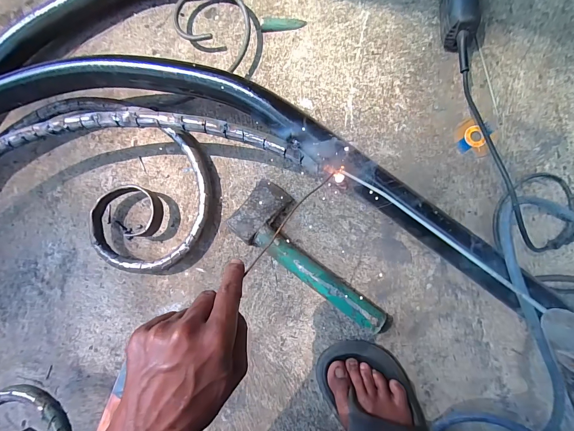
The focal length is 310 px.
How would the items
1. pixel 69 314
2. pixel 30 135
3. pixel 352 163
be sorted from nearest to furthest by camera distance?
1. pixel 352 163
2. pixel 30 135
3. pixel 69 314

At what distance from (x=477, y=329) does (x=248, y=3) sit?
2.034 ft

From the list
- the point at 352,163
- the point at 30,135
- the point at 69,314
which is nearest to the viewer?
the point at 352,163

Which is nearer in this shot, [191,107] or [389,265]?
[389,265]

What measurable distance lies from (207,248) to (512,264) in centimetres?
40.0

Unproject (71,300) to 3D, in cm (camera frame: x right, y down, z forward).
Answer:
(-35.2, 13.8, 50.0)

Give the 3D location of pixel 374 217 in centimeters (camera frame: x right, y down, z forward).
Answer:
(13.1, 0.3, 45.9)

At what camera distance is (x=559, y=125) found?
44.7cm

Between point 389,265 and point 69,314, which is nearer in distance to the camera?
point 389,265

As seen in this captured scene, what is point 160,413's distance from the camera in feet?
0.673

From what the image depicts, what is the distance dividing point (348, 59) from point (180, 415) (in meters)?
0.506

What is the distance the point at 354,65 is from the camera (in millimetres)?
488

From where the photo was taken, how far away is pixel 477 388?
0.426m

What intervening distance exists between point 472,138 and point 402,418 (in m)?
0.396

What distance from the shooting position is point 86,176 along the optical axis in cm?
52.1

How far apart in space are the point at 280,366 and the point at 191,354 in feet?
0.934

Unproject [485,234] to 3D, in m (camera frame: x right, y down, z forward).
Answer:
(0.284, 0.028, 0.438)

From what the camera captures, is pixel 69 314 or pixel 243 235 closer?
pixel 243 235

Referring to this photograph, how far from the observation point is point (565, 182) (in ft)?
1.430

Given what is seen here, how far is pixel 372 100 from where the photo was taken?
1.567 feet

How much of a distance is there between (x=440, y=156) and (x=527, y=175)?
122 millimetres

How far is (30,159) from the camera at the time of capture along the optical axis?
0.539 m

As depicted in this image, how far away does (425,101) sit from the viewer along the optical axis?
469mm
